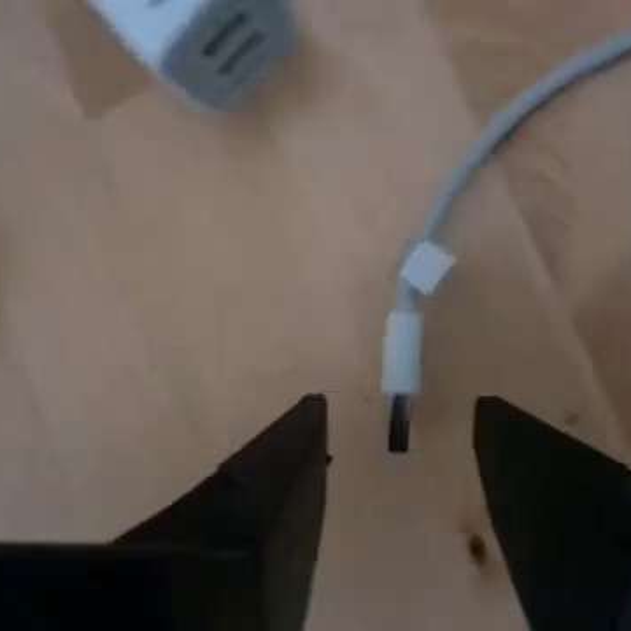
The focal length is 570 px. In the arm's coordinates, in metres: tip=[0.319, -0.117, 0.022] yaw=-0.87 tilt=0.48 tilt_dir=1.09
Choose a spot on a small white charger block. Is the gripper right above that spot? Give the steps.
Small white charger block: at (212, 44)
Spot straight below the gripper: (410, 409)
Gap right in the picture ~ -0.040 m
Gap up in the picture ~ 0.082 m
Picture right, in the arm's axes = (cos(yaw), sin(yaw)) = (cos(-0.87), sin(-0.87)) = (0.645, -0.764)
Picture up, in the arm's axes = (-sin(yaw), cos(yaw)) = (0.764, 0.645)
Move = gap right * picture right + gap up * picture up = -0.040 * (0.645, -0.764) + 0.082 * (0.764, 0.645) = (0.037, 0.083) m
Target = tip + move = (0.319, -0.117) + (0.037, 0.083) = (0.356, -0.034) m
Length of the move = sqrt(0.037**2 + 0.083**2) = 0.091 m
Lined up (within 0.02 m)? 0.091 >= 0.02, so no
